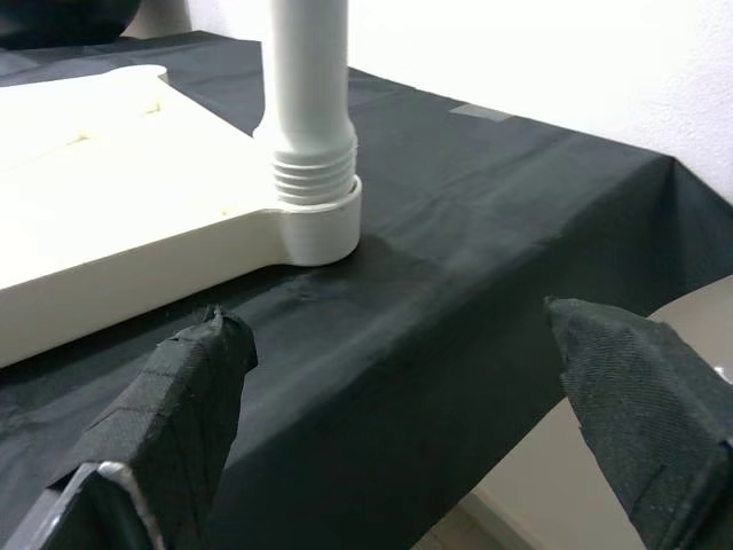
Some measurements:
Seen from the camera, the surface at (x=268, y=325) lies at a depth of 21cm.
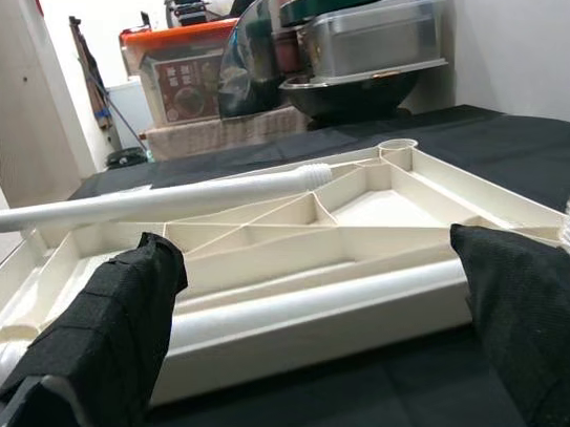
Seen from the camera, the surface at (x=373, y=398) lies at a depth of 23cm.
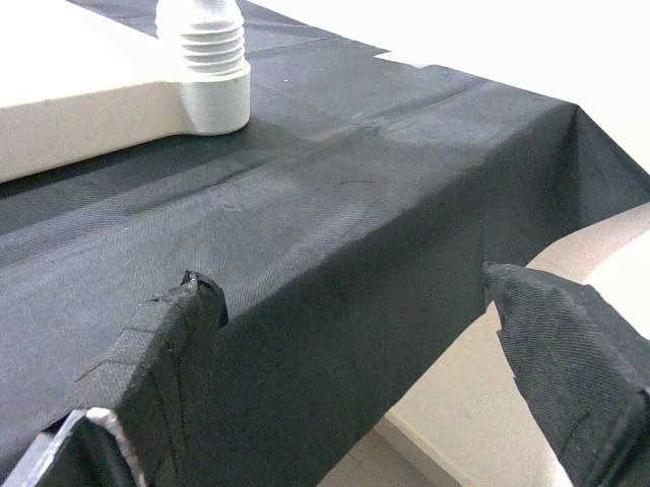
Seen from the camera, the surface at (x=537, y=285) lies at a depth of 8cm.
